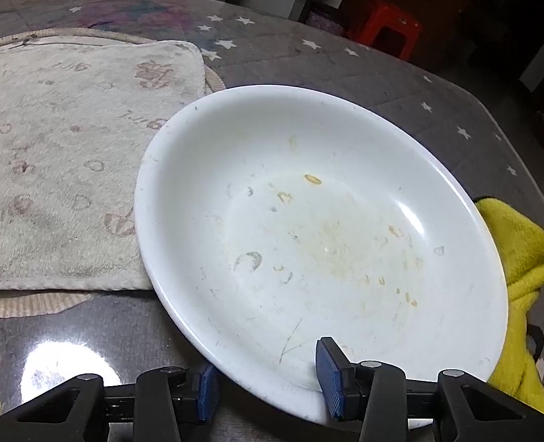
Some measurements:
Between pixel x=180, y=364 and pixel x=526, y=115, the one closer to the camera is pixel x=180, y=364.
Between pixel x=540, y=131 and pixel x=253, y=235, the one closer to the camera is pixel x=253, y=235.
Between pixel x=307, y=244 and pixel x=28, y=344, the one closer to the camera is pixel x=28, y=344.
